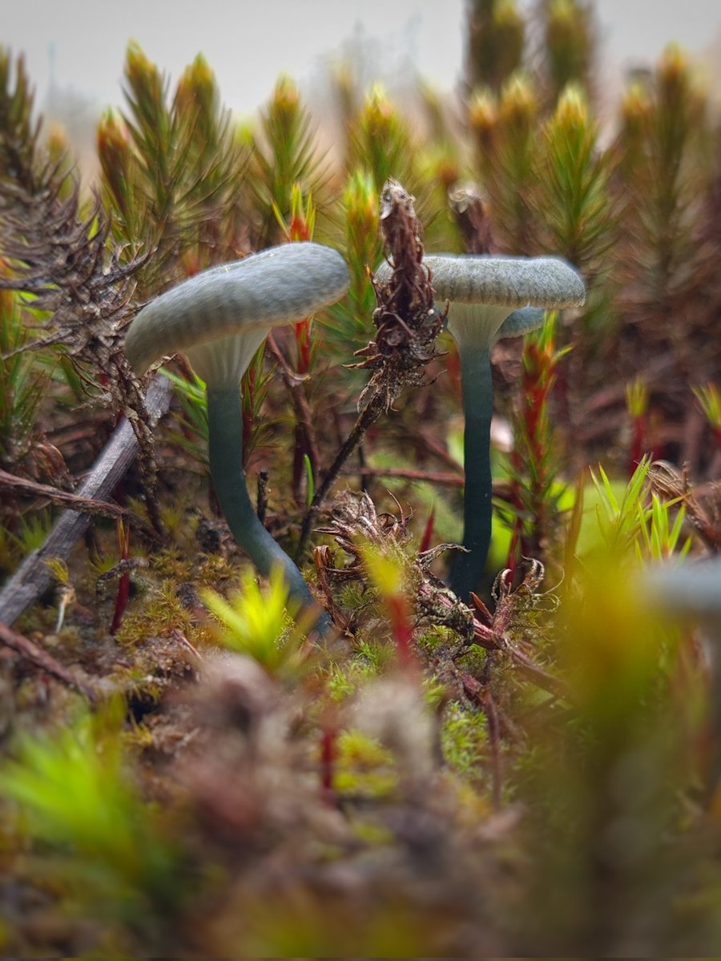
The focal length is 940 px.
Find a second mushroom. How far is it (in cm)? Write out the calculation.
Location: (476, 331)
Edge pixels: (461, 597), (501, 256)
Apparent size = √((501 − 461)² + (597 − 256)²) = 343 px
Real size ≈ 3.3 cm
Distance from the camera = focal length × real size ÷ apparent size = 940 × 3.3 ÷ 343 = 9.0 cm
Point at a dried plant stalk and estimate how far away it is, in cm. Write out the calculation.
Location: (393, 327)
Edge pixels: (298, 552), (410, 195)
Apparent size = √((410 − 298)² + (552 − 195)²) = 374 px
Real size ≈ 3.0 cm
Distance from the camera = focal length × real size ÷ apparent size = 940 × 3.0 ÷ 374 = 7.5 cm
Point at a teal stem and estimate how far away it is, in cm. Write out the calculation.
Location: (475, 470)
Edge pixels: (467, 599), (481, 347)
Apparent size = √((481 − 467)² + (599 − 347)²) = 252 px
Real size ≈ 2.4 cm
Distance from the camera = focal length × real size ÷ apparent size = 940 × 2.4 ÷ 252 = 9.0 cm
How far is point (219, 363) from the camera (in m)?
0.08
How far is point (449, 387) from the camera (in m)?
0.12
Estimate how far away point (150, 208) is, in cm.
9.5
